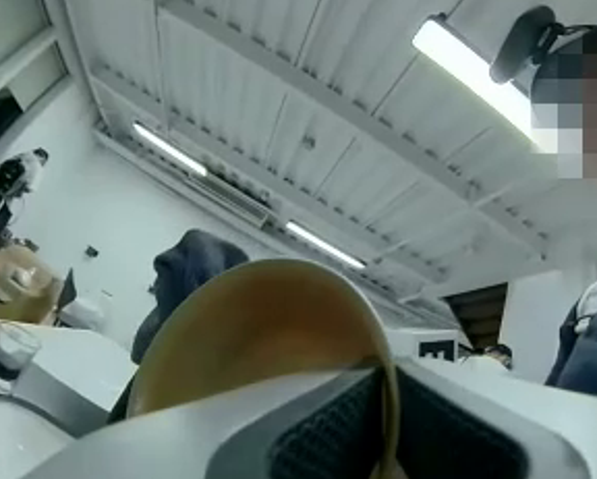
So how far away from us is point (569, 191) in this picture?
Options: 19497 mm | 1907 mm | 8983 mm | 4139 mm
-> 1907 mm
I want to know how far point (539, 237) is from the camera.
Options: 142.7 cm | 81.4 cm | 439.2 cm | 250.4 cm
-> 250.4 cm
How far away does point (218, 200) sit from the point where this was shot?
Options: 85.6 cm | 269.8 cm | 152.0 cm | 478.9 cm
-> 478.9 cm
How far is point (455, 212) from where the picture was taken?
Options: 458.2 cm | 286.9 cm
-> 286.9 cm
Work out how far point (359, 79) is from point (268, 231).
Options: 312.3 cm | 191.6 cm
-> 312.3 cm
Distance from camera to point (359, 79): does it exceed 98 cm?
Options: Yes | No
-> Yes
